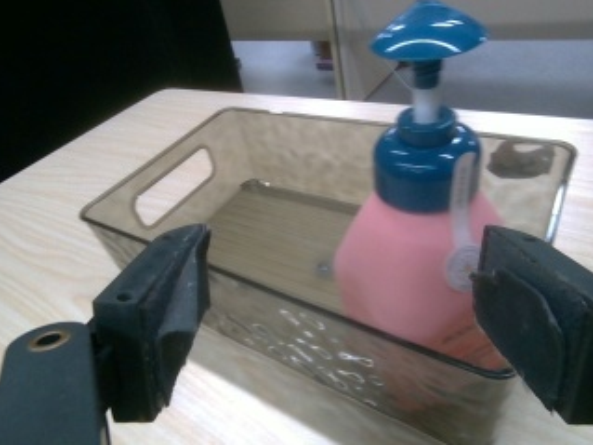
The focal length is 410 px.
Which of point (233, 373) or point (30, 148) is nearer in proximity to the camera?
point (233, 373)

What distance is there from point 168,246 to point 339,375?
141mm

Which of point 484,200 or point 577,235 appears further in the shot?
point 577,235

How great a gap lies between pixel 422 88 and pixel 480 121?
0.317 metres

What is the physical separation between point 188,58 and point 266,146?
1.216 metres

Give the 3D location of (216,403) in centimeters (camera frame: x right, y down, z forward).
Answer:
(-4.5, 10.1, 22.7)

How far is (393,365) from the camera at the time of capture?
0.534 feet

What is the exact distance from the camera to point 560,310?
0.070m

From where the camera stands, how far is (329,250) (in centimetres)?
30.3

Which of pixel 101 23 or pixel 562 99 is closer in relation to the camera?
pixel 101 23

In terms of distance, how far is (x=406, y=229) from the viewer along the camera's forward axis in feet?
0.476

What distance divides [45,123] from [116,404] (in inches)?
47.16

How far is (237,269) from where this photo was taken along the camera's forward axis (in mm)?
307

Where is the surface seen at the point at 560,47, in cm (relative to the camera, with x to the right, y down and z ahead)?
(140.0, -92.7, 209.7)

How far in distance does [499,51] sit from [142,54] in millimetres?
1903

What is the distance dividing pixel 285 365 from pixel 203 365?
0.052m

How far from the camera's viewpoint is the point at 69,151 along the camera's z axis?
1.791ft

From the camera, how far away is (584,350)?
65 millimetres

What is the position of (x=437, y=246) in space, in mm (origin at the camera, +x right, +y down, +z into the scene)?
(50, 9, 143)

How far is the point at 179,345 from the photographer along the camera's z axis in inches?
3.16

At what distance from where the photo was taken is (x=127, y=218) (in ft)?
0.962

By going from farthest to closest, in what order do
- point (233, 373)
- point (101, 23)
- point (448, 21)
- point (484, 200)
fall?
point (101, 23) → point (233, 373) → point (484, 200) → point (448, 21)

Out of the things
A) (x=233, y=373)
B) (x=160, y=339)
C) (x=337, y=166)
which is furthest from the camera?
(x=337, y=166)
